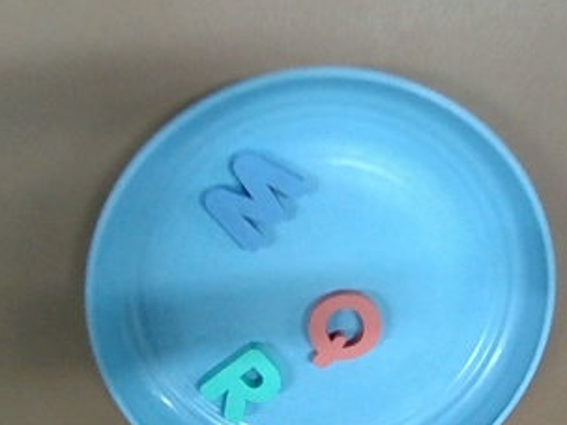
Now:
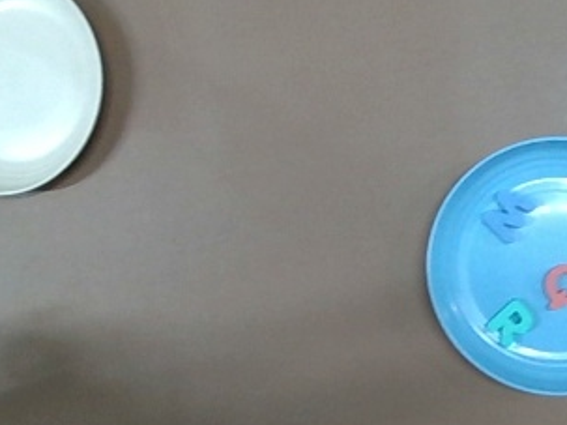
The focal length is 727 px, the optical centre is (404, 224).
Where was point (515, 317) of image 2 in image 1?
[252, 376]
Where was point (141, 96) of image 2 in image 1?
out of view
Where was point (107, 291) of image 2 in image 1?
out of view
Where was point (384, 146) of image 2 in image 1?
[6, 36]
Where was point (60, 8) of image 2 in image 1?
out of view
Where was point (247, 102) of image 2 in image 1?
out of view
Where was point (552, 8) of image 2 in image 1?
out of view
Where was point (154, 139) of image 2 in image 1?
out of view
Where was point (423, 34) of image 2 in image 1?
out of view
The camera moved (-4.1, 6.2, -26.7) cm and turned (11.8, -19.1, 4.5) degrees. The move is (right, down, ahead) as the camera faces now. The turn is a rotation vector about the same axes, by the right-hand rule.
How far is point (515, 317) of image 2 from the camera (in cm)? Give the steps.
Same point in image 1: (252, 376)
Lens distortion: small
With the camera's turn undone = (252, 376) rotated by (-11.8, 19.1, -4.5) degrees = (515, 543)
Disparity in y = 543 − 317 = 226 px
Pixels from centre = 543 − 224 = 319 px
Depth = (focal length × move down − pixels from centre × move ahead) / disparity = (727 × 6.2 − 319 × (-26.7)) / 226 = (4507.4 − (-8517.3)) / 226 = 13024.7 / 226 = 57.6 cm
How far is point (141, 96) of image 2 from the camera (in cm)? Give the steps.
Same point in image 1: out of view, so can't triangulate
Depth ≈ 63.4 cm
